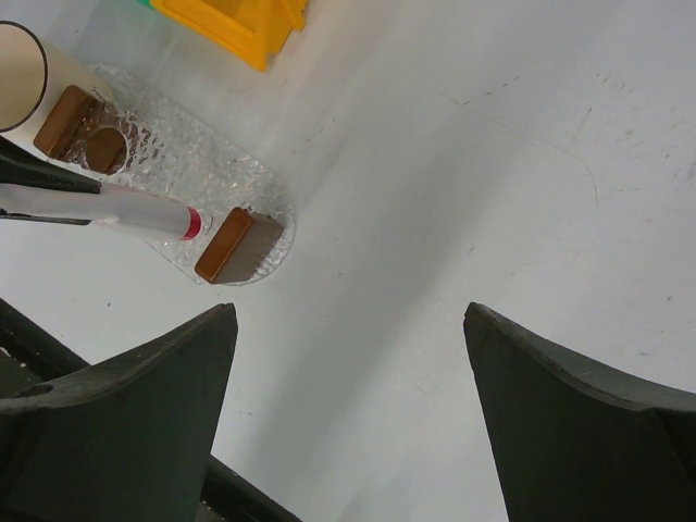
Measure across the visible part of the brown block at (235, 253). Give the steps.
Physical size: about 6.3 cm
Edges: (216, 283), (262, 214)
Apparent size = sqrt((262 - 216)^2 + (283 - 214)^2) = 83 px
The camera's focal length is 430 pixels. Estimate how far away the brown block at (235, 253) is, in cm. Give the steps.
Distance from the camera = focal length * physical size / apparent size = 430 * 6.3 / 83 = 32.6 cm
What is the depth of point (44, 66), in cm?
35.1
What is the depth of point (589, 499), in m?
0.074
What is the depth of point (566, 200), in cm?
35.4
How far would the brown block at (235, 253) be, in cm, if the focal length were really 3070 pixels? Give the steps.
Distance from the camera = focal length * physical size / apparent size = 3070 * 6.3 / 83 = 233.0 cm
